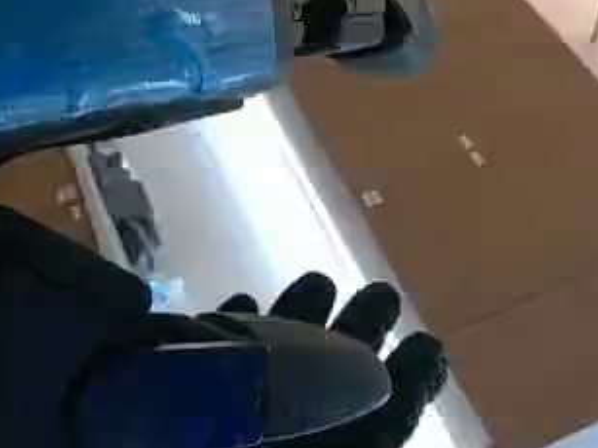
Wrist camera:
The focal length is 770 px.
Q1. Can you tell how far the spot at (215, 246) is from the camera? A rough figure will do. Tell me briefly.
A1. The camera is 2.3 m from the spot at (215, 246).

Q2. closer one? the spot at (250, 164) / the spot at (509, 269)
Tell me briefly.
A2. That's the spot at (509, 269).

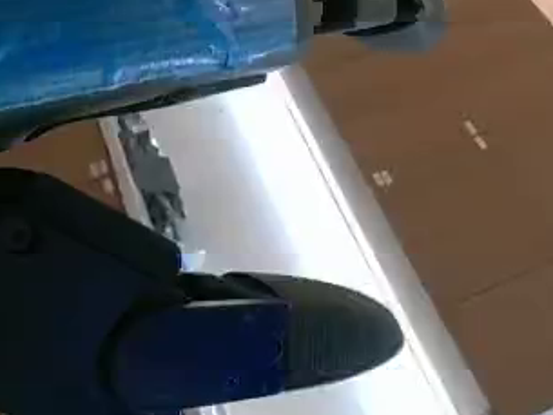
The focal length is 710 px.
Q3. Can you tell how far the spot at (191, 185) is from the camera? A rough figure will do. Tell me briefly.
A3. The camera is 2.4 m from the spot at (191, 185).

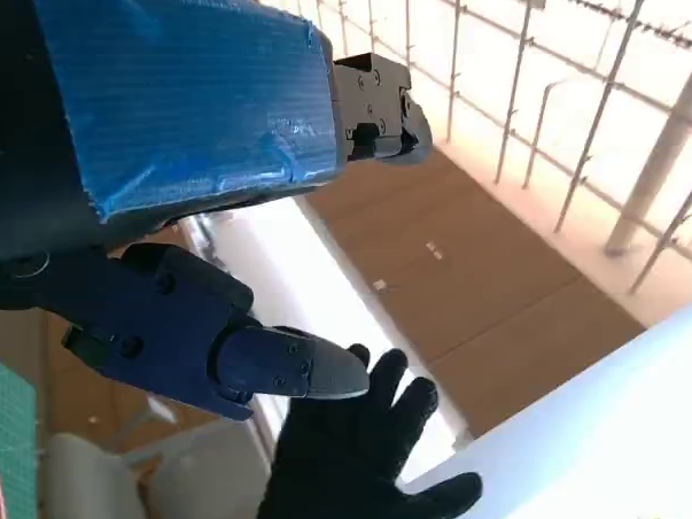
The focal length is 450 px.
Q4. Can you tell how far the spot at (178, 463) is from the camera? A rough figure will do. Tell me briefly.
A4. The camera is 1.5 m from the spot at (178, 463).

